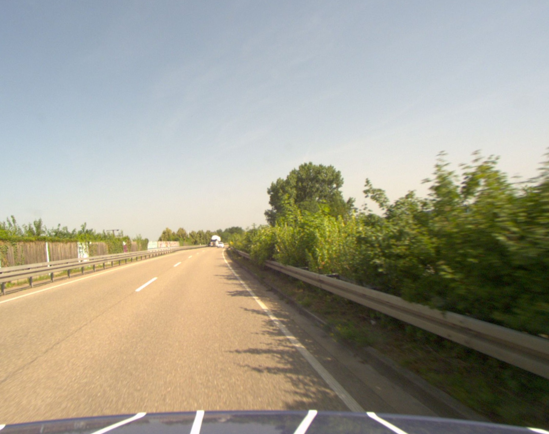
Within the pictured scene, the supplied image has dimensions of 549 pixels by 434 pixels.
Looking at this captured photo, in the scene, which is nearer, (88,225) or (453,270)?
(453,270)

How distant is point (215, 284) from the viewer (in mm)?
12596

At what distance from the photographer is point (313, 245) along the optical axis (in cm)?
850

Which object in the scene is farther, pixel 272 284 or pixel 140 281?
pixel 140 281

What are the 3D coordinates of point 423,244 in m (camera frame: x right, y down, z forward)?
(1.94, 0.40, 5.11)

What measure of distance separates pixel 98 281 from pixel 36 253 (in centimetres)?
695

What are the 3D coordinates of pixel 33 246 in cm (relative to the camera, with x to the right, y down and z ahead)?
(-1415, 165, 1688)

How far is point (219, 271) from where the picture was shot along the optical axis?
1822cm

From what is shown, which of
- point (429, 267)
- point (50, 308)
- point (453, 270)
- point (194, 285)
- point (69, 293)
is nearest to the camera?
point (453, 270)

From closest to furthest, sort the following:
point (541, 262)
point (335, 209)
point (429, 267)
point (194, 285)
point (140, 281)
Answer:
1. point (541, 262)
2. point (429, 267)
3. point (194, 285)
4. point (140, 281)
5. point (335, 209)

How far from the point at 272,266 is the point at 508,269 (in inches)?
381

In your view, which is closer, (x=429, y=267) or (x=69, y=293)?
(x=429, y=267)

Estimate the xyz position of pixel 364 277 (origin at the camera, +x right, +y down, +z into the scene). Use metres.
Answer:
(1.32, 0.96, 5.60)

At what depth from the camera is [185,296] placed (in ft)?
31.8

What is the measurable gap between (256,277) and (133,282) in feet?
17.7

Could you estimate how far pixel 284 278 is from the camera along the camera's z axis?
11.3 m

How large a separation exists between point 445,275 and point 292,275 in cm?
601

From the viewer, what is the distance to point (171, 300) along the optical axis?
354 inches

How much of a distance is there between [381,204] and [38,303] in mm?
9506

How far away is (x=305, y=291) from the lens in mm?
8958

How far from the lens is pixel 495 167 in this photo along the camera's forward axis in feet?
18.1

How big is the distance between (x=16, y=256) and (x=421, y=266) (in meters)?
18.8

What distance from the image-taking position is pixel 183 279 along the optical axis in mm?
14116
